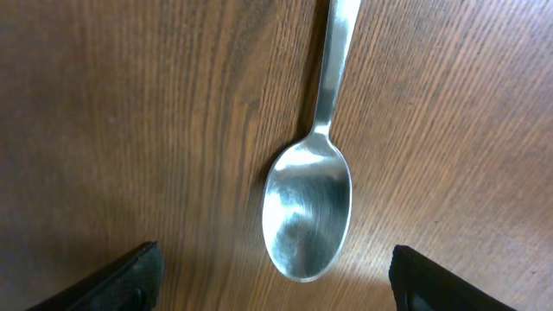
Is the distance from the camera to pixel 415,260 greater than the distance to pixel 209,84? (Y/N)
Answer:
N
Is the distance from the camera to pixel 161,12 greater than the distance to pixel 104,186? (Y/N)
Answer:
N
Camera distance of pixel 67,98 (millimetres)? No need to be exact.
Answer:
119
How far off is pixel 161,12 from pixel 104,186 (millimetres)? No need to be exact.
Answer:
88
